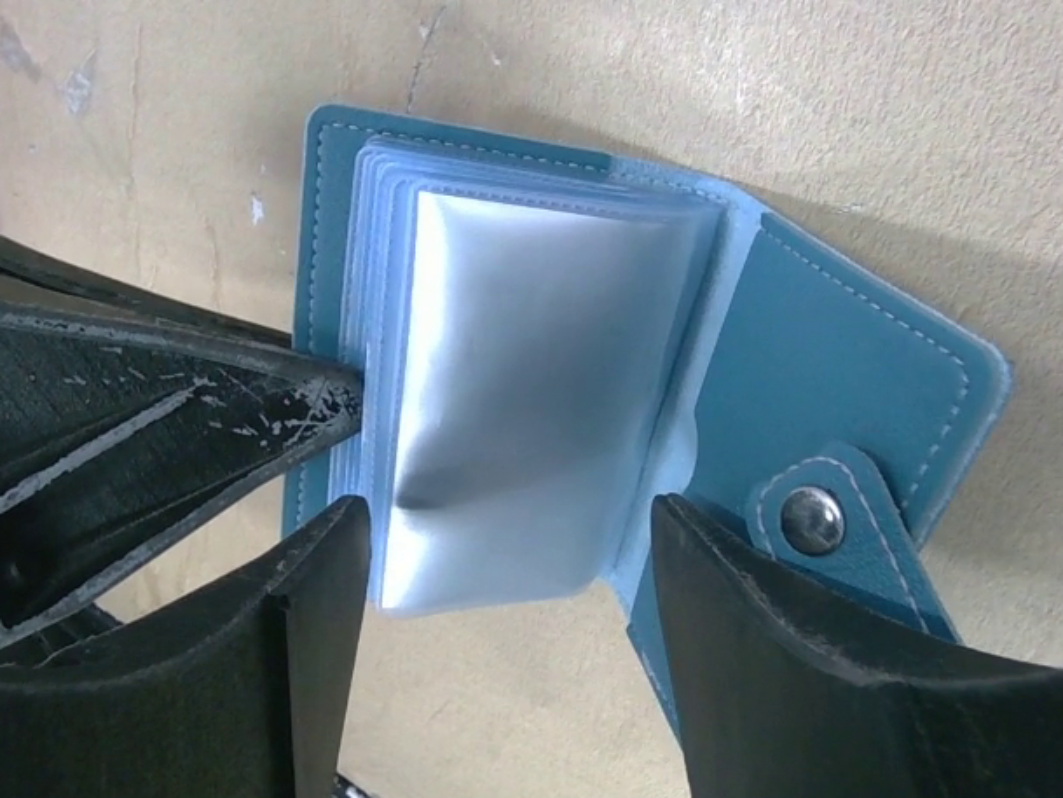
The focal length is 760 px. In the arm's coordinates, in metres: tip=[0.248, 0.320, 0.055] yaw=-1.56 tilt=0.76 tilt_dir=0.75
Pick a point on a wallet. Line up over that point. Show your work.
Wallet: pixel (618, 341)
Where the gripper would land: (530, 494)
Gap right in the image ≈ 0.014 m
Gap up in the image ≈ 0.032 m
Image right, in the arm's axes = (cos(yaw), sin(yaw)) = (cos(-1.56), sin(-1.56)) = (0.011, -1.000)
Image up, in the arm's axes = (-sin(yaw), cos(yaw)) = (1.000, 0.011)
Move = gap right · image right + gap up · image up = 0.014 · (0.011, -1.000) + 0.032 · (1.000, 0.011) = (0.032, -0.014) m
New position = tip + move = (0.248, 0.320) + (0.032, -0.014) = (0.280, 0.306) m
Distance to move = √(0.032² + (-0.014)²) = 0.035 m
Already lined up (within 0.02 m)? 0.035 ≥ 0.02, so no
